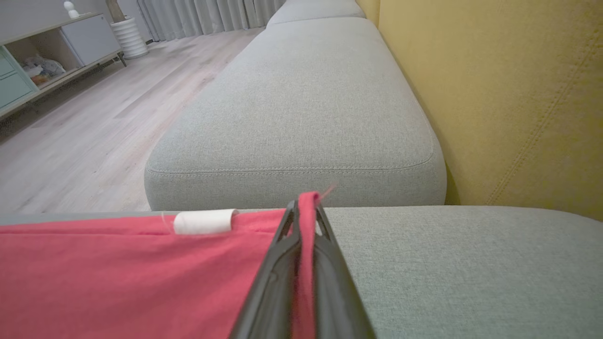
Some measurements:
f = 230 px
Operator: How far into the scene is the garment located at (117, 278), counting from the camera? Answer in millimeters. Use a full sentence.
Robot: The estimated depth of the garment located at (117, 278) from the camera is 164 millimeters.
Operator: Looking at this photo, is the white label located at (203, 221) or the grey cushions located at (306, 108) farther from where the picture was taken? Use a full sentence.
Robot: Checking the white label located at (203, 221) against the grey cushions located at (306, 108), the farther from the camera turns out to be the grey cushions.
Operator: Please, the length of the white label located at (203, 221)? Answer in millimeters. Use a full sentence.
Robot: A ruler laid along the white label located at (203, 221) would read about 49 millimeters.
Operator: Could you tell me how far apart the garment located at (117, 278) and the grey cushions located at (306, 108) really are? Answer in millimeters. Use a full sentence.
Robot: The garment located at (117, 278) and the grey cushions located at (306, 108) are 373 millimeters apart.
